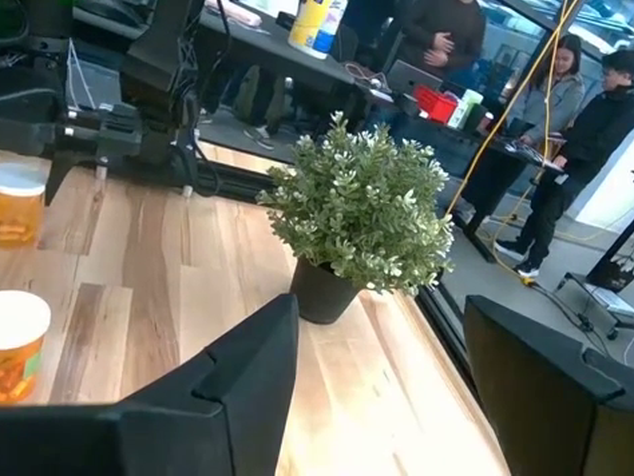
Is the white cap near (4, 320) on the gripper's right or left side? Left
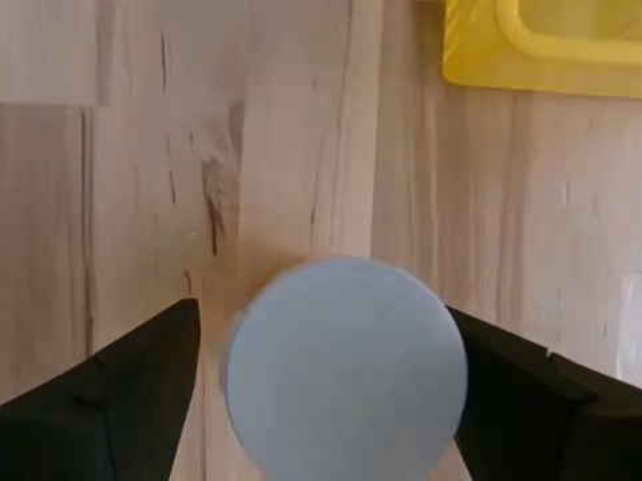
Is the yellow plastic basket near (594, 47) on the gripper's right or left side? Right
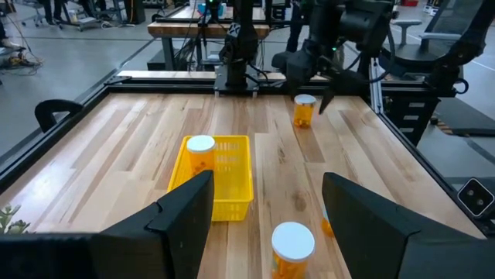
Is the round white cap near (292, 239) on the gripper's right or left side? Right
